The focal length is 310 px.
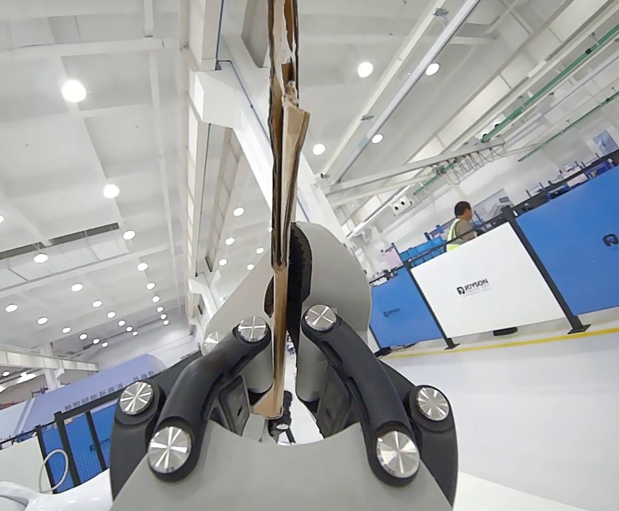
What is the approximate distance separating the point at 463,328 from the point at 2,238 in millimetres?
6456

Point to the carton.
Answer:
[284, 168]

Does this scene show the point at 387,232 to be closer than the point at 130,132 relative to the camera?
No

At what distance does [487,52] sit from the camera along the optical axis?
4.678 m

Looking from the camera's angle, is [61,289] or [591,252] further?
[61,289]

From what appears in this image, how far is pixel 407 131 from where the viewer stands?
5560mm

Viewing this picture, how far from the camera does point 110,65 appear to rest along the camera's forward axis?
3.234 m

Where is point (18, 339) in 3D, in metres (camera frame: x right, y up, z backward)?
(-5.668, -1.631, -5.621)

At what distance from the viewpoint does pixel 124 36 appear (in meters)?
3.068

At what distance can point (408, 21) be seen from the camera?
4.039m

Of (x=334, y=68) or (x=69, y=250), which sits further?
(x=69, y=250)

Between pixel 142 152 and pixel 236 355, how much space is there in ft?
17.003

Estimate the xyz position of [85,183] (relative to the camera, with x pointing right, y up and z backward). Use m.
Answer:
(-3.350, 1.044, -4.314)

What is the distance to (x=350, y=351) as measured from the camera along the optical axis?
8.6 cm

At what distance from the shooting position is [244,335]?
0.293ft

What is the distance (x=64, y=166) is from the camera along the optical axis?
155.67 inches

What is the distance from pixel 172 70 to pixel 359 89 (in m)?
2.712

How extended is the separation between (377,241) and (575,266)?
387.5cm
